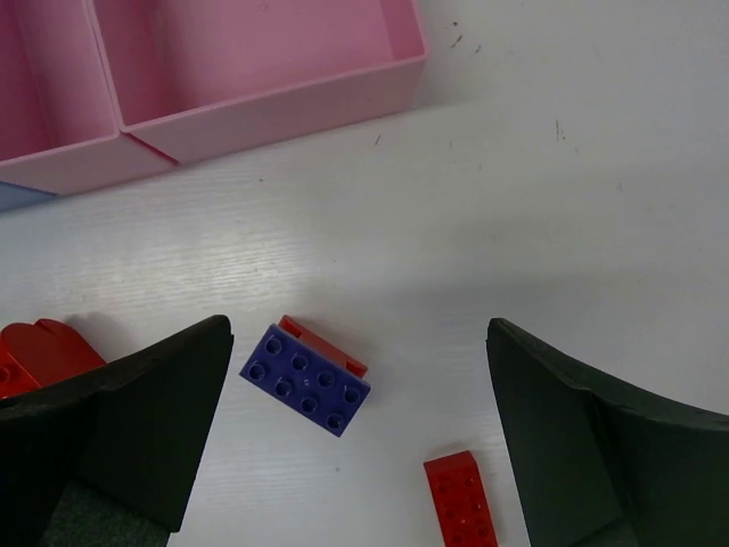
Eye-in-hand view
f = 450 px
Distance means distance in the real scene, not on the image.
**Question:** dist the spot at pixel <125, 370> to the spot at pixel <329, 516>?
**Answer:** 0.235 m

**Question:** dist the spot at pixel <275, 300> to the spot at pixel <72, 291>?
**Answer:** 0.126 m

**Question:** dist the spot at pixel <513, 277> to the spot at pixel <658, 128>?
**Answer:** 0.139 m

**Question:** Okay, the spot at pixel <72, 291> versus the spot at pixel <125, 370>: which one's closer to the camera?
**Answer:** The spot at pixel <125, 370>

**Question:** How far off is the spot at pixel <658, 128> from whoever took this picture?
**Answer:** 0.292 m

**Question:** I want to know how far the spot at pixel <329, 516> is from the camera.
**Answer:** 0.285 m

**Question:** What's the camera's distance to the spot at pixel <275, 300>?
**Answer:** 0.282 m

